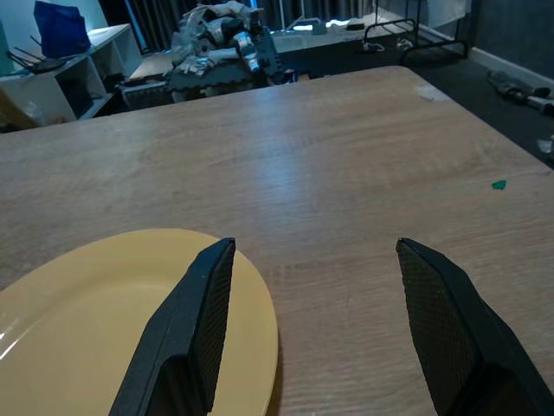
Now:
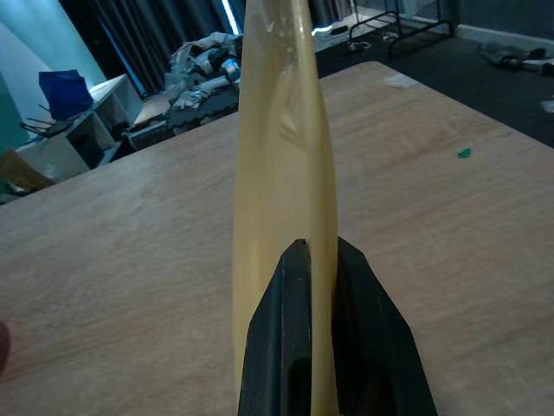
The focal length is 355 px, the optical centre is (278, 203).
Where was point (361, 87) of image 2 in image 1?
[389, 92]
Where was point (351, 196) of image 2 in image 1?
[374, 206]
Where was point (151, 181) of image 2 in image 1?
[151, 145]
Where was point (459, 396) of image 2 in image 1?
out of view
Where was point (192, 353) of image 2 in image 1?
hidden
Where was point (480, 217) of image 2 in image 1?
[516, 259]
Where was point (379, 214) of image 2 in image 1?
[405, 233]
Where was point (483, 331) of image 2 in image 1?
hidden
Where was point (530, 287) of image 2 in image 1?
out of view
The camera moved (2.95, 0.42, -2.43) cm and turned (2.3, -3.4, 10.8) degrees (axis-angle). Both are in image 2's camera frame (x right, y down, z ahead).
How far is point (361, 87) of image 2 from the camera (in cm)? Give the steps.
Same point in image 1: (389, 92)
Lens distortion: small
Corrected for the turn = (389, 92) rotated by (-2.3, 3.4, -10.8) degrees = (389, 85)
Shift in x = 389 - 361 = 28 px
Pixels from centre = 389 - 278 = 111 px
Depth = (focal length * move right - pixels from centre * move ahead) / shift = (355 * 2.95 - 111 * (-2.43)) / 28 = (1047.25 - (-269.73)) / 28 = 1316.98 / 28 = 47.0 cm
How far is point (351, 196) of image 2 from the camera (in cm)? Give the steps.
Same point in image 1: (374, 206)
Lens distortion: small
Corrected for the turn = (374, 206) rotated by (-2.3, 3.4, -10.8) degrees = (397, 200)
Shift in x = 397 - 351 = 46 px
Pixels from centre = 397 - 278 = 119 px
Depth = (focal length * move right - pixels from centre * move ahead) / shift = (355 * 2.95 - 119 * (-2.43)) / 46 = (1047.25 - (-289.17)) / 46 = 1336.42 / 46 = 29.1 cm
